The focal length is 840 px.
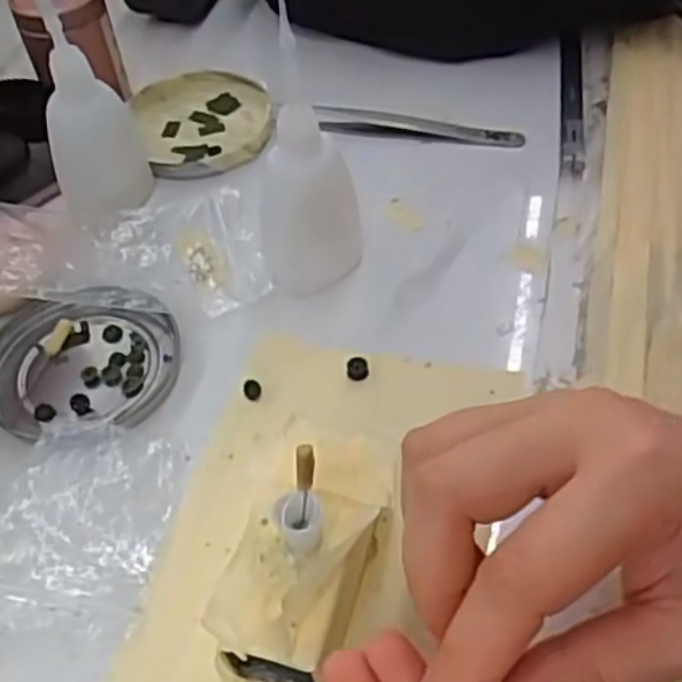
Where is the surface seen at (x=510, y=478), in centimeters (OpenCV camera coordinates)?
(4.1, 3.3, 20.0)

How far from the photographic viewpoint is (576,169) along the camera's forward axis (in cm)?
40.2

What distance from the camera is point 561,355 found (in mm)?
337

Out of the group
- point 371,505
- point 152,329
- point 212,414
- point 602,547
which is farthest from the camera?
point 152,329

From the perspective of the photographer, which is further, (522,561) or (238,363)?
(238,363)

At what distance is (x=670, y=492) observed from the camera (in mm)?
190

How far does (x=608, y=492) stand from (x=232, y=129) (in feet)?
1.049

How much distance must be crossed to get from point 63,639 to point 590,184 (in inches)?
11.68

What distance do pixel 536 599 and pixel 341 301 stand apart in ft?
0.651

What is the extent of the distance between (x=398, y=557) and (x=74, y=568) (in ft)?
0.358

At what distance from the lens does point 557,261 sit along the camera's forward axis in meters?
0.372

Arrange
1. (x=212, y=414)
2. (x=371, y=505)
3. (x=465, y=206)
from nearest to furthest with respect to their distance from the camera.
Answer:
(x=371, y=505) < (x=212, y=414) < (x=465, y=206)

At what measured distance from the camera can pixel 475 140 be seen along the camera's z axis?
0.428 m

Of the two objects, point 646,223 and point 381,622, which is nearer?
point 381,622

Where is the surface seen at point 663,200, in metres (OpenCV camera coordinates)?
(0.146, -0.063, 0.382)

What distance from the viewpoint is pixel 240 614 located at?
0.774ft

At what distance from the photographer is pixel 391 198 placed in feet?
1.338

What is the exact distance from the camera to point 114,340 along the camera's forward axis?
1.180 ft

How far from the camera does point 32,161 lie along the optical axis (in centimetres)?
43.6

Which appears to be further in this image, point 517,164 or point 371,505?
point 517,164

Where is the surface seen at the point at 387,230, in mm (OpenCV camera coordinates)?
(22, -51, 395)

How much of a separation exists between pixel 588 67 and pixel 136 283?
26.9cm

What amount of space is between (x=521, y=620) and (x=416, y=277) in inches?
8.17
